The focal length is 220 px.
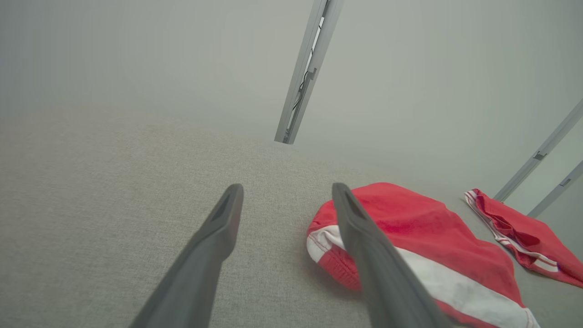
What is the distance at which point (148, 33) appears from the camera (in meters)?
0.577

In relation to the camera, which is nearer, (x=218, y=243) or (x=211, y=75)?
(x=218, y=243)

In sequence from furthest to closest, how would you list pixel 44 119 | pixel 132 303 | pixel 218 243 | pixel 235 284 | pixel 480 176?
1. pixel 480 176
2. pixel 44 119
3. pixel 235 284
4. pixel 132 303
5. pixel 218 243

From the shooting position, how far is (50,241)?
176 mm

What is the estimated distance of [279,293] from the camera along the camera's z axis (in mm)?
199

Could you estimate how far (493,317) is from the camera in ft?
0.725

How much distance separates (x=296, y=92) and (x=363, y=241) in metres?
0.688

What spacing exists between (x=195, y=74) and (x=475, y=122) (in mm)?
958

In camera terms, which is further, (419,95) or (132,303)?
(419,95)

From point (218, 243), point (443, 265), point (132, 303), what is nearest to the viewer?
point (218, 243)

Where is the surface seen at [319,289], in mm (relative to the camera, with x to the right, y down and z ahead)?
(27, 110, 212)

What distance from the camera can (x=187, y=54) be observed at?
61.4cm

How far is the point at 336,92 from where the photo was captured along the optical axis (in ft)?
2.333

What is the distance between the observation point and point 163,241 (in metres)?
0.204

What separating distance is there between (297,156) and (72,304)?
1.160 feet

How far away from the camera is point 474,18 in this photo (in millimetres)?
607

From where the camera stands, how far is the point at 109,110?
383mm

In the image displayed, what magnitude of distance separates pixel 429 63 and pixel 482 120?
0.319 metres

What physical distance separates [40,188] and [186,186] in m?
0.136

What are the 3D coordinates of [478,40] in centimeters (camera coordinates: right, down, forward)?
(56.3, -40.3, 64.0)

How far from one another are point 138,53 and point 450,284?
0.820 m

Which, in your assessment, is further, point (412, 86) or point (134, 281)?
point (412, 86)

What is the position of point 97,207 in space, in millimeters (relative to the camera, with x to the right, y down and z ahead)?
(-188, 32, 212)
